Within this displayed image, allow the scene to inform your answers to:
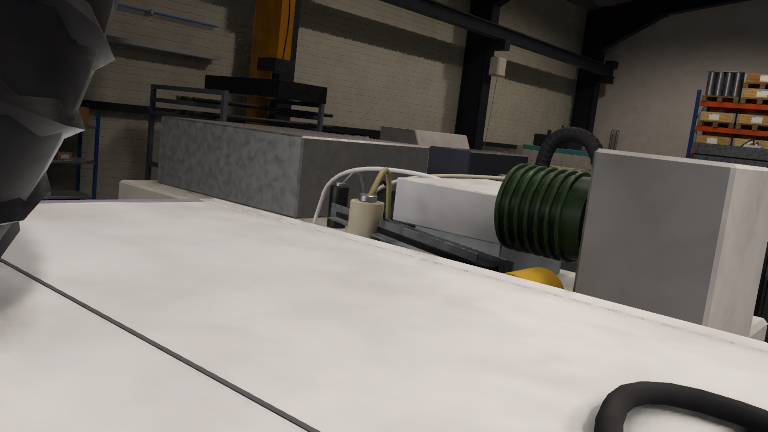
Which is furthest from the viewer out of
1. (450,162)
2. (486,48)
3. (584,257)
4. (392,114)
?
(486,48)

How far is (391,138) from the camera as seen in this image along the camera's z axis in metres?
10.095

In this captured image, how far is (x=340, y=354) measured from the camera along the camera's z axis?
0.420 m

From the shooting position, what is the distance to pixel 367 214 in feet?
6.498

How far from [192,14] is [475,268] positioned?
29.200ft

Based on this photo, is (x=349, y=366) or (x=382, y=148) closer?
(x=349, y=366)

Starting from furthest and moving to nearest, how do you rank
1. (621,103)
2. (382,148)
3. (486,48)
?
(621,103) > (486,48) > (382,148)

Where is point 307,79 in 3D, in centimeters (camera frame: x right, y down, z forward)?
(-121.7, -217.1, 1051.8)

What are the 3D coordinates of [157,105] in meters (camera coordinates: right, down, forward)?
(-2.956, -1.442, 8.630)

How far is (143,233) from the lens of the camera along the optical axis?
725mm

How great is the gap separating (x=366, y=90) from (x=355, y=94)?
11.31 inches

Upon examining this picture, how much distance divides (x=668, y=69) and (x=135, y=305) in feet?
59.824

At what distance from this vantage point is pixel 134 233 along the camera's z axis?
720mm

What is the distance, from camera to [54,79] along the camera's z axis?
0.336 metres

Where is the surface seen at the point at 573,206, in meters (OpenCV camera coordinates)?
(0.404, -0.020, 1.409)

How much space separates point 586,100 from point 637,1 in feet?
8.820

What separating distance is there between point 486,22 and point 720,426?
12.796 meters

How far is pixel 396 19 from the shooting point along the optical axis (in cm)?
1187.7

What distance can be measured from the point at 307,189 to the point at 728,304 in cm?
268.8

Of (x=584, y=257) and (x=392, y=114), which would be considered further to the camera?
(x=392, y=114)

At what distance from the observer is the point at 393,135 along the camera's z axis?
1006.7 centimetres

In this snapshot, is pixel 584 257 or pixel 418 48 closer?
pixel 584 257

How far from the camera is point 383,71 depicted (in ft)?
38.890
